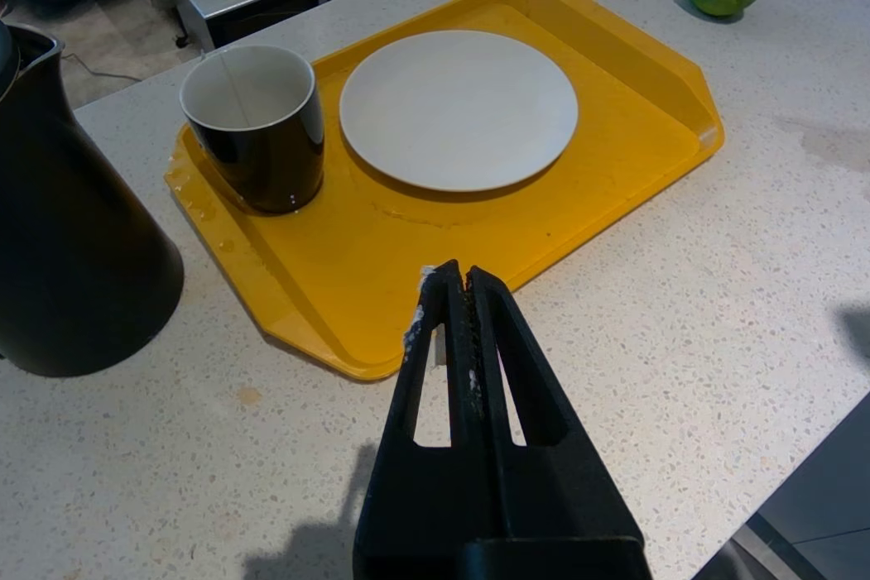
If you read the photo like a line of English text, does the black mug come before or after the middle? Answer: Before.
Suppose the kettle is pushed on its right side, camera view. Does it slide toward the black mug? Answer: No.
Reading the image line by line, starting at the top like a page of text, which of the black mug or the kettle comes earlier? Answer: The black mug.
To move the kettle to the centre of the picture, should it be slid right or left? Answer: Right.
